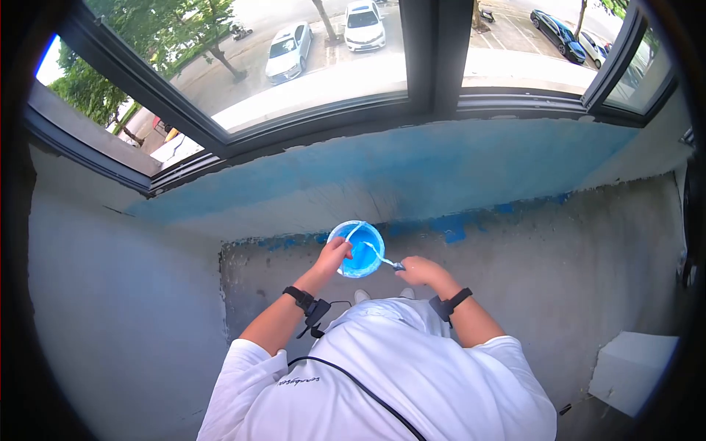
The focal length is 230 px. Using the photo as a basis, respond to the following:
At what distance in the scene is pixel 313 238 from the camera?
5.304 feet

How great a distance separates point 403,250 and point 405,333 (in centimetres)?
113.4

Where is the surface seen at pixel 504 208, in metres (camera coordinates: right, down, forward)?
(1.051, -0.007, 1.371)

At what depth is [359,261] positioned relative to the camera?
74.8cm

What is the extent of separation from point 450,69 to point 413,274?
1.516 feet

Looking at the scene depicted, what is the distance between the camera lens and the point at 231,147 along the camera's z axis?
57.6 centimetres

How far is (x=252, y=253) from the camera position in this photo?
1679 millimetres

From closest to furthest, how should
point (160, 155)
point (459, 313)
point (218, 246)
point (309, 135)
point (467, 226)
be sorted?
1. point (459, 313)
2. point (309, 135)
3. point (160, 155)
4. point (467, 226)
5. point (218, 246)

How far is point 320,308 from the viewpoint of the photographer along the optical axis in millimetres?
471

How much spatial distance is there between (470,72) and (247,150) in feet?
2.488

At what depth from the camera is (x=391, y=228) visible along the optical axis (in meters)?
1.532

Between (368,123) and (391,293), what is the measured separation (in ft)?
3.827

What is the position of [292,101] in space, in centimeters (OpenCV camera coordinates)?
(-23.4, -39.3, 73.7)

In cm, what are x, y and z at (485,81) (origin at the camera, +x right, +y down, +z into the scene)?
(39.3, -39.1, 52.8)

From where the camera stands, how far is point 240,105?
2.525 feet

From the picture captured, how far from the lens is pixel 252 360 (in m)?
0.288

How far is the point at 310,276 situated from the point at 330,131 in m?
0.363

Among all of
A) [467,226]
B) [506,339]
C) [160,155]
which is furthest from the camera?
[467,226]

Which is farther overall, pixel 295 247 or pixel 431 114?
pixel 295 247

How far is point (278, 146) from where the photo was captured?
595 mm

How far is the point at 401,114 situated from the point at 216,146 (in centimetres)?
53.4

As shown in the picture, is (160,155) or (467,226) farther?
(467,226)
